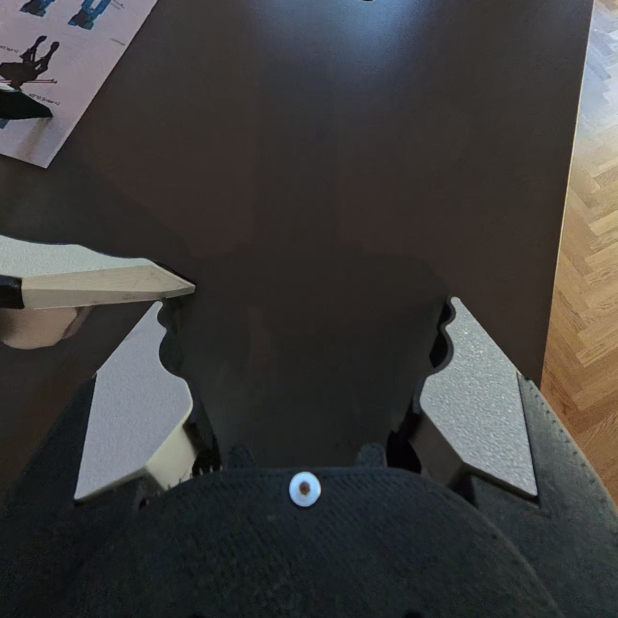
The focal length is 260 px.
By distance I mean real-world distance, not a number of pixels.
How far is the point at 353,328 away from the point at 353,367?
20 millimetres

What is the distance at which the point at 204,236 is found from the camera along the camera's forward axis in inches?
5.99

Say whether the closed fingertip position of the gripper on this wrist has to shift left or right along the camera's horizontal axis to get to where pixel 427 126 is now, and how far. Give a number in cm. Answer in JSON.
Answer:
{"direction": "right", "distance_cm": 7.9}

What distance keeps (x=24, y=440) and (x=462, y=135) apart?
0.300 metres

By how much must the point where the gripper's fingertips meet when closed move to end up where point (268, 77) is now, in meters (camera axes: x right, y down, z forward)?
(-0.026, -0.146, 0.025)

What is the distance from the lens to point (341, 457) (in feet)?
0.412

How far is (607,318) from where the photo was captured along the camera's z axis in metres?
1.191

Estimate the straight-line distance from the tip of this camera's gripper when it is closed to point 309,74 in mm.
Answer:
151

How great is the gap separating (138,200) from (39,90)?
0.115 m

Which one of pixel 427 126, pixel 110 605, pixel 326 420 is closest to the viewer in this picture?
pixel 110 605

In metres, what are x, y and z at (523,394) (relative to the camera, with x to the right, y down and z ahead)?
(0.061, 0.024, 0.073)

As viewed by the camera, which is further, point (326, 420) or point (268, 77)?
point (268, 77)

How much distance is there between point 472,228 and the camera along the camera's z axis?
153 millimetres

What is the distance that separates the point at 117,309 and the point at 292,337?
0.097 metres

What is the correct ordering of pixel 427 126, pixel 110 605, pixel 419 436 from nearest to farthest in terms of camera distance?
pixel 110 605 < pixel 419 436 < pixel 427 126

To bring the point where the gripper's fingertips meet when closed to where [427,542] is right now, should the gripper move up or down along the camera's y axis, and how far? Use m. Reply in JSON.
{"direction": "down", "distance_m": 0.052}

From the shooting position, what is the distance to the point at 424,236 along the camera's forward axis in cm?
15.2

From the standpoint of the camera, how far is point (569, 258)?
1.257m

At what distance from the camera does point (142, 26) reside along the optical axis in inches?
7.40

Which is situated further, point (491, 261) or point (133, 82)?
point (133, 82)

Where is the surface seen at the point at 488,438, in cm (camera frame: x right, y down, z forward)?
(4.3, 3.1, 6.3)

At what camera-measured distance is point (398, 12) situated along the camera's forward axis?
191 mm

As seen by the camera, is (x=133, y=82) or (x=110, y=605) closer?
(x=110, y=605)

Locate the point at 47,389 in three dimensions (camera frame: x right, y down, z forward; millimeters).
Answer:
(-134, 41, 132)

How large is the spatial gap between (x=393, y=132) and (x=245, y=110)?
0.099m

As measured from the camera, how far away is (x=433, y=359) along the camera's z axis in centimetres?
10.3

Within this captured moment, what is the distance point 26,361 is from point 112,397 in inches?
4.41
